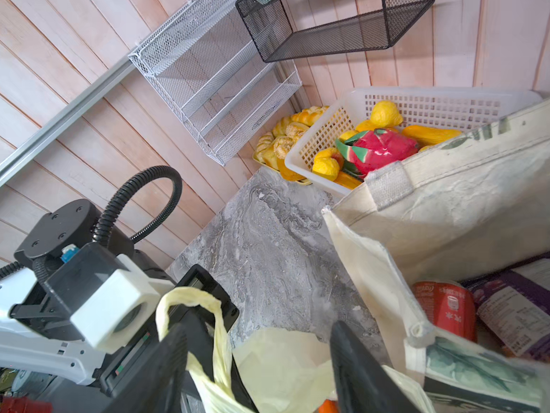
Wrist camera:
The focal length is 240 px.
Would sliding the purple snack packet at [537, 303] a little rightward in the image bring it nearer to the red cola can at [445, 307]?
No

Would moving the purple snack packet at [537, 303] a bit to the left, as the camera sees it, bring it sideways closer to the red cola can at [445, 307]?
Yes

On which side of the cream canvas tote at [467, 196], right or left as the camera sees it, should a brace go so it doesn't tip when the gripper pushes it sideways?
Right

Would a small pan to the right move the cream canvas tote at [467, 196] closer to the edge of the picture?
No

